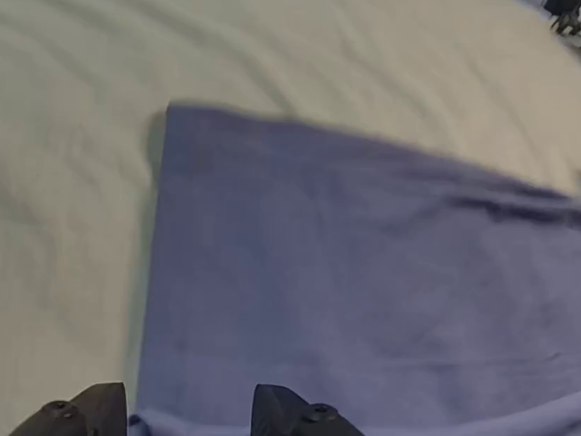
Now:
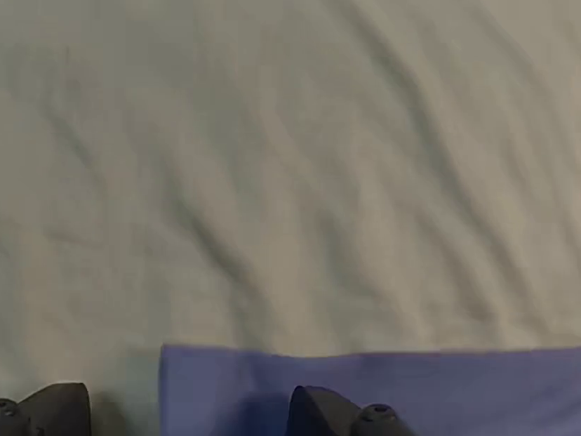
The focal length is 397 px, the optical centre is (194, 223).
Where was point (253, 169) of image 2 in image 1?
[192, 191]
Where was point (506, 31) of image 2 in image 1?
[400, 87]
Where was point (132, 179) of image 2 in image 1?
[120, 199]
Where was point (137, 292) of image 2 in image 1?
[122, 256]
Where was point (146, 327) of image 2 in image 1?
[128, 274]
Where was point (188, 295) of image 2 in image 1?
[152, 257]
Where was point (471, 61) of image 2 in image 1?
[360, 114]
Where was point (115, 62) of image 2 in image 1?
[109, 136]
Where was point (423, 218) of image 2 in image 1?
[308, 213]
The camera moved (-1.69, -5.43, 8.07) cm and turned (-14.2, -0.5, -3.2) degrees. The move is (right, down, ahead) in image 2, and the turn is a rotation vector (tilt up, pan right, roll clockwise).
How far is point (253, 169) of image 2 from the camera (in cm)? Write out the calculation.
In image 1: (192, 191)
Lens distortion: small
Corrected for the turn = (192, 191) rotated by (14.2, 0.5, 3.2) degrees = (200, 88)
Disparity in y = 88 − 169 = -81 px
Pixels from centre = 88 − 223 = -135 px
Depth = (focal length × move down − pixels from centre × move ahead) ÷ disparity = (397 × (-5.43) − (-135) × 8.07) ÷ (-81) = (-2155.71 − (-1089.45)) ÷ (-81) = -1066.26 ÷ (-81) = 13.2 cm
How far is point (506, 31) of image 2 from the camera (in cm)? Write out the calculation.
In image 1: (400, 87)
Lens distortion: too large to triangulate
Estimated depth ≈ 19.9 cm
